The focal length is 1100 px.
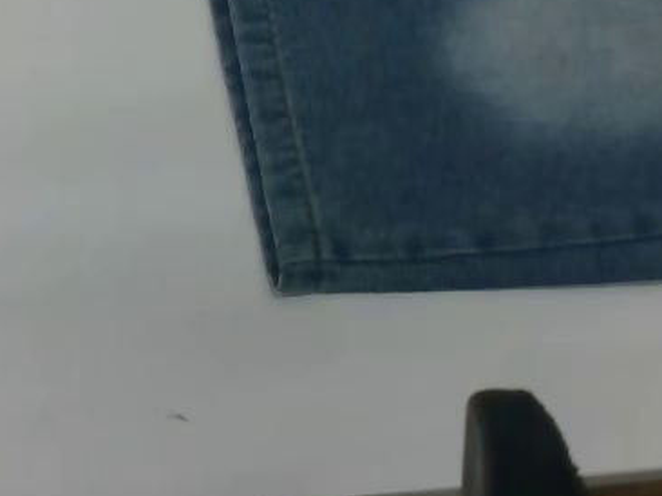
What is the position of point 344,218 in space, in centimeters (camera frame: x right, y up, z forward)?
(0.5, 1.2, 43.7)

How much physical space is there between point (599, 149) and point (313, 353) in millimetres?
150

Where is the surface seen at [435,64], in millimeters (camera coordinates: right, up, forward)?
(43, 77, 466)

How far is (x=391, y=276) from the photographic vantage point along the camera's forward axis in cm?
43.2

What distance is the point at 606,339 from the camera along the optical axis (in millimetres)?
442

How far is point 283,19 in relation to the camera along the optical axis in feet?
1.507

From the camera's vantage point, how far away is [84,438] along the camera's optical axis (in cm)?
39.3

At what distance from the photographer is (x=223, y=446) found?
1.305 ft

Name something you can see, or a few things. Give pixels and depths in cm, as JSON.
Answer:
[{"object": "leg hem", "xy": [263, 116], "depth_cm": 44.4}]

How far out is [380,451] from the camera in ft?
1.330

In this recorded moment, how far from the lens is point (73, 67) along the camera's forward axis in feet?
1.448

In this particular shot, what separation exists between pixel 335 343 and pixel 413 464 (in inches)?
2.06

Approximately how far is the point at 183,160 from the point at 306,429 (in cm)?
11.7

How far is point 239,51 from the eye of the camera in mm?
451

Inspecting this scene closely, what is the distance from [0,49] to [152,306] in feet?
0.407
